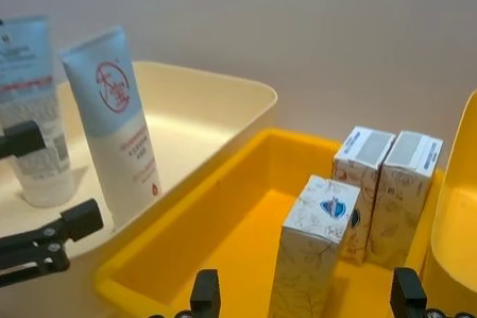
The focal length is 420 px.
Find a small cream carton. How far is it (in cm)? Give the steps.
Pixel: (316, 224)
Edges: (279, 247), (335, 265)
Size in the image = √((335 - 279)² + (265 - 247)²) = 59 px
Actual size ≈ 3.5 cm
Depth = focal length · actual size / size in the image = 420 · 3.5 / 59 = 24.9 cm
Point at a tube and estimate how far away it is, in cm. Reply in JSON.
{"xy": [99, 68], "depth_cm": 30.5}
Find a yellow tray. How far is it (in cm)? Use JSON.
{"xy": [223, 228], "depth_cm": 37.4}
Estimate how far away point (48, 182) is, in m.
0.407
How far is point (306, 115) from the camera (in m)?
0.526
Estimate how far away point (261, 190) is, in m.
0.431
